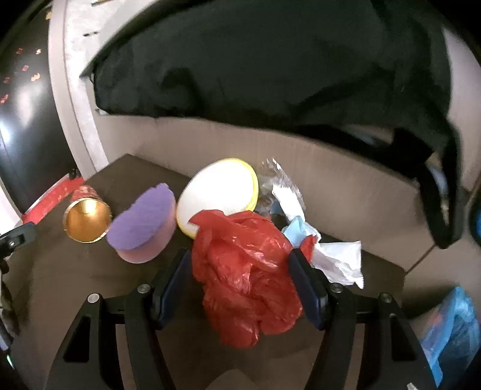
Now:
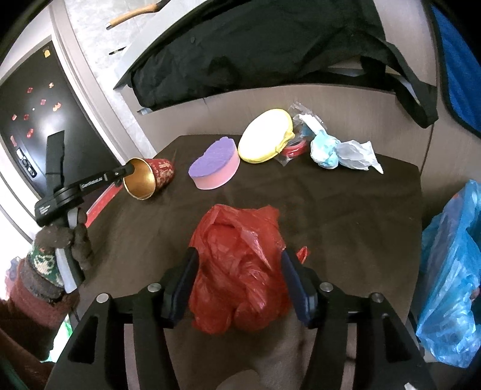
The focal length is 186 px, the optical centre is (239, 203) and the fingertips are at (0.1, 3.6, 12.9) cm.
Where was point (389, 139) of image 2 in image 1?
[382, 238]
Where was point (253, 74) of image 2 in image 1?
[220, 105]
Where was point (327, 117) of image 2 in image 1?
[310, 190]
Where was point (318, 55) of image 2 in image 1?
[332, 103]
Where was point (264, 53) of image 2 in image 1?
[245, 75]
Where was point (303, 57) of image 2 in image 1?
[305, 99]
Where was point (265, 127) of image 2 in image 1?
[221, 182]
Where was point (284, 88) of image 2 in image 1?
[259, 135]
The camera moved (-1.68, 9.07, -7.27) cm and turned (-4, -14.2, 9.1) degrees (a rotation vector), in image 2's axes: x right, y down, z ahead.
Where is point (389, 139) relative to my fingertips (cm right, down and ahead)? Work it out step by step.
In image 1: (382, 238)
Lens distortion: too large to triangulate
Estimated depth ≈ 19.1 cm
Right of the camera ≈ 21.7 cm
Down from the camera ≈ -9.3 cm
Offset = (right, down, depth) - fingertips = (21.7, -9.3, 19.1) - (0.1, 3.6, 12.9) = (21.6, -12.9, 6.2) cm
If I closed now, would that point be between the fingertips? no
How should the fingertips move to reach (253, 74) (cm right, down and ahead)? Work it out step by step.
In image 1: (220, 105)
Lens distortion: too large to triangulate
Estimated depth ≈ 24.3 cm
Right of the camera ≈ 2.2 cm
Down from the camera ≈ -20.6 cm
Offset = (right, down, depth) - fingertips = (2.2, -20.6, 24.3) - (0.1, 3.6, 12.9) = (2.1, -24.2, 11.4) cm
If I closed now, would that point be between the fingertips? no
